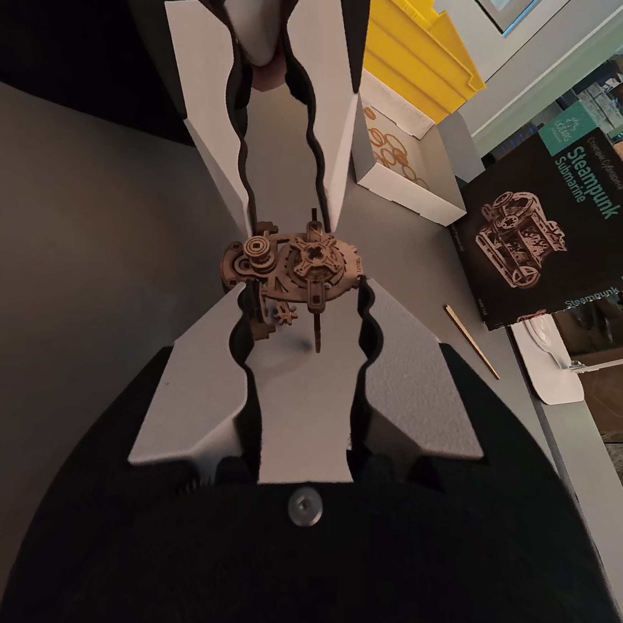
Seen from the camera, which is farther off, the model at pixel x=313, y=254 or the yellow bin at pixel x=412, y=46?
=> Between the model at pixel x=313, y=254 and the yellow bin at pixel x=412, y=46, the one lying at greater depth is the yellow bin.
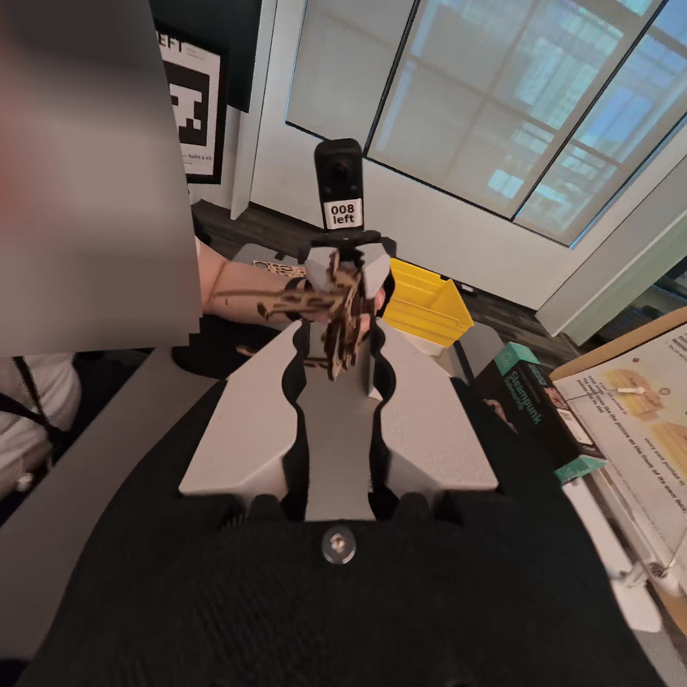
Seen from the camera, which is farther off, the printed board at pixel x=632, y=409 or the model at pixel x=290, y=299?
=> Between the printed board at pixel x=632, y=409 and the model at pixel x=290, y=299, the one lying at greater depth is the printed board.
